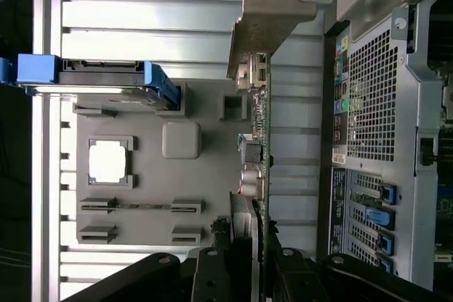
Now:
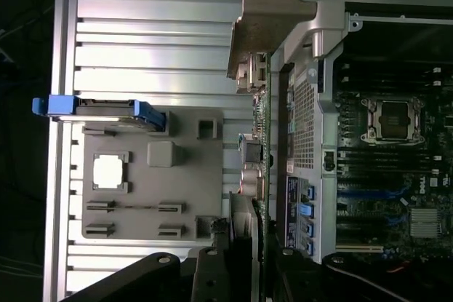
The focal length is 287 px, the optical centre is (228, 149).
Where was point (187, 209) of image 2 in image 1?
[207, 208]
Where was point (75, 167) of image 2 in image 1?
[67, 155]
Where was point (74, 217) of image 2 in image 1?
[67, 218]
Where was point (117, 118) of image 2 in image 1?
[119, 90]
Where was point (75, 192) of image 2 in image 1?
[67, 187]
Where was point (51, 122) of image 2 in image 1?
[34, 99]
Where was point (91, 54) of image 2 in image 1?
[82, 12]
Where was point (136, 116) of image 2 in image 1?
[146, 85]
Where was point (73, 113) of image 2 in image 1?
[55, 81]
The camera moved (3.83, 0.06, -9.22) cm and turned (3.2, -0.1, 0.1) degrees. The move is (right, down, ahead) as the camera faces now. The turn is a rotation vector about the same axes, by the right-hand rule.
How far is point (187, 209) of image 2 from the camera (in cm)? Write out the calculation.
Same point in image 1: (207, 208)
Lens distortion: small
Without the rotation = (207, 208) rotated by (-3.2, 0.1, -0.1) degrees = (207, 225)
Shift in x = 207 - 187 = 20 px
Pixels from centre = 207 - 228 = -21 px
Depth = (focal length * move right - pixels from centre * move ahead) / shift = (287 * 3.83 - (-21) * (-9.22)) / 20 = (1099.21 - 193.62) / 20 = 905.59 / 20 = 45.3 cm
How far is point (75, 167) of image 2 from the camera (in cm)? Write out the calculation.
Same point in image 1: (67, 155)
Lens distortion: small
Without the rotation = (67, 155) rotated by (-3.2, 0.1, -0.1) degrees = (67, 171)
Shift in x = 67 - 75 = -8 px, too small to triangulate
Estimated depth ≈ 46.1 cm
